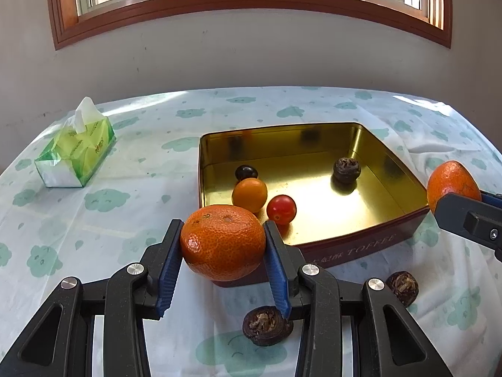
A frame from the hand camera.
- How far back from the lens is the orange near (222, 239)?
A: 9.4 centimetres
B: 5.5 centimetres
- A
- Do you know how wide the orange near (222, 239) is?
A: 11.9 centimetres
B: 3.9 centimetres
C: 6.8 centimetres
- B
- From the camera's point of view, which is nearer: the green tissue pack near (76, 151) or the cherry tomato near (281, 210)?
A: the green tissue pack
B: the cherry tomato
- B
